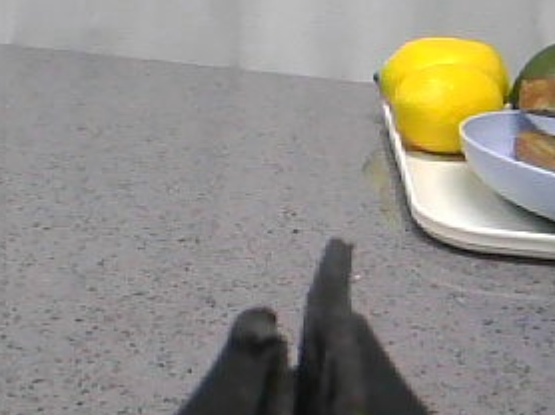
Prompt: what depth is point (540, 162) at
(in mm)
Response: Estimated at 528 millimetres.

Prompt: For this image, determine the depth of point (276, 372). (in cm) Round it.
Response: Roughly 10 centimetres.

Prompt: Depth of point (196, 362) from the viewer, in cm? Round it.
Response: Roughly 34 centimetres from the viewpoint.

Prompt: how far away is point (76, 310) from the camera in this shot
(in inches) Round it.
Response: That's 15 inches.

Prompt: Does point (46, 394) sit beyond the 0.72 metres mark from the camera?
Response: no

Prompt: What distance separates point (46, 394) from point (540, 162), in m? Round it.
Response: Just about 0.31 metres.

